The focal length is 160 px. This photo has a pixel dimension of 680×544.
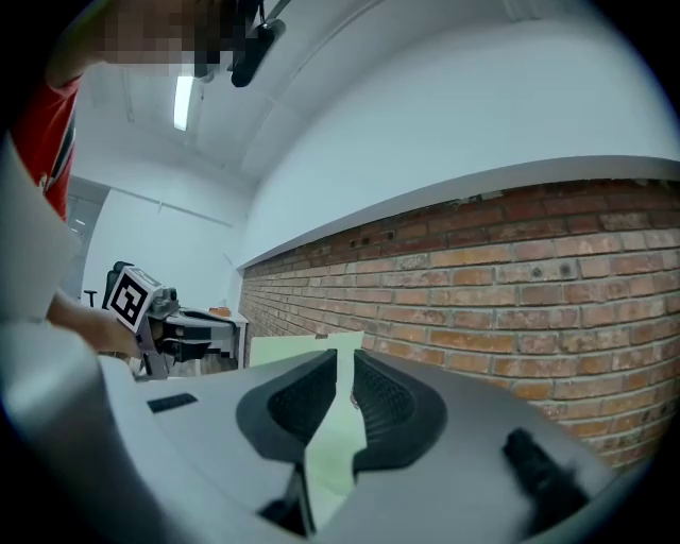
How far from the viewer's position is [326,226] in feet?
2.353

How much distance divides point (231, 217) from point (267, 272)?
175.0 centimetres

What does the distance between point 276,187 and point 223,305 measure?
183.6 centimetres

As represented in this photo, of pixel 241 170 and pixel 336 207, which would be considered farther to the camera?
pixel 241 170

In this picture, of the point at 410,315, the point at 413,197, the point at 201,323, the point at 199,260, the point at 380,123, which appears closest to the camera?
the point at 201,323

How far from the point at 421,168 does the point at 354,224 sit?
0.345 m

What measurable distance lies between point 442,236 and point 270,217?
141.2 centimetres

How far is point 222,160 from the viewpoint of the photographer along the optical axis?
2147 millimetres

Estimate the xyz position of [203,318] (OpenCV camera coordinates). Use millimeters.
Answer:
(-248, 83, 228)

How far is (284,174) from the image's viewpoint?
1452 millimetres

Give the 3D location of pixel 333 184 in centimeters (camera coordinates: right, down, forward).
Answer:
(-4.8, -42.8, 72.8)

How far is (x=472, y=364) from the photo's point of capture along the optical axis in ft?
1.066

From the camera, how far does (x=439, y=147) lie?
0.371 metres

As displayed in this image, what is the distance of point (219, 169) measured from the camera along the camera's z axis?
7.287ft

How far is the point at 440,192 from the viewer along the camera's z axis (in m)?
0.398

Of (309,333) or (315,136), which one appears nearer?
(309,333)

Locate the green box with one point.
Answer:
(307, 346)

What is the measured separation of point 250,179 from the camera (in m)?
2.617
